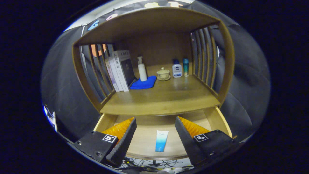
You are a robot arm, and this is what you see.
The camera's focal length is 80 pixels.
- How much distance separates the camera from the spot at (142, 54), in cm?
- 46.9 centimeters
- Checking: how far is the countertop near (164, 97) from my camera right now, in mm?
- 338 millimeters
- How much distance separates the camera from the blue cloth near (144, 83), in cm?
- 44.8 centimeters
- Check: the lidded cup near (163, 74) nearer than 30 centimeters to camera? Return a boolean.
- False
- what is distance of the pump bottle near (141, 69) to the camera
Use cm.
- 48.4 centimeters
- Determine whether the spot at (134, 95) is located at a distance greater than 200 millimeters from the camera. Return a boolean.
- True
